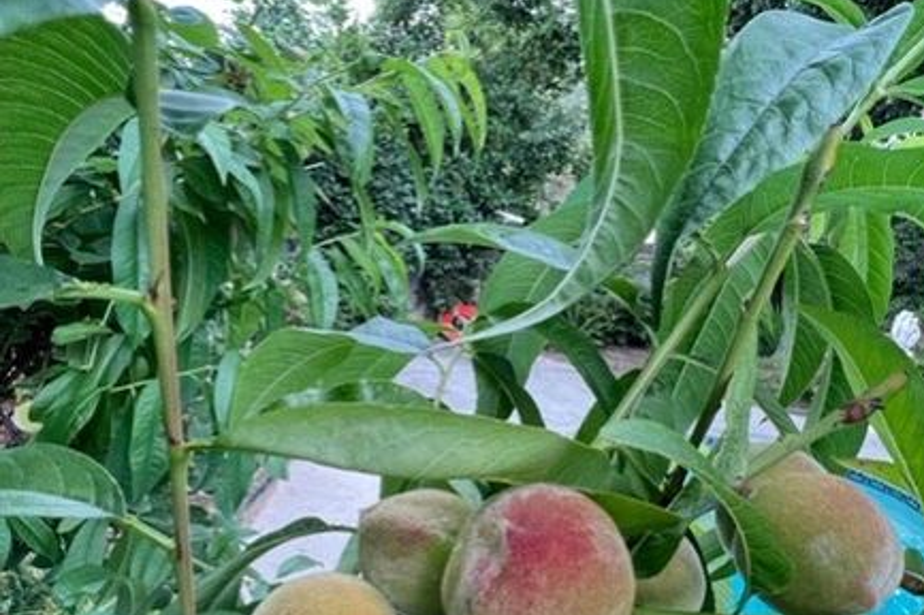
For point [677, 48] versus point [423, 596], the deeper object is point [423, 596].
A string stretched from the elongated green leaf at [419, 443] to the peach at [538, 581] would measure 4.9 centimeters.
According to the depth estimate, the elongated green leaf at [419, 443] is 27.9 centimeters from the camera.
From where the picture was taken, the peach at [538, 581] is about 28.8 centimeters away.
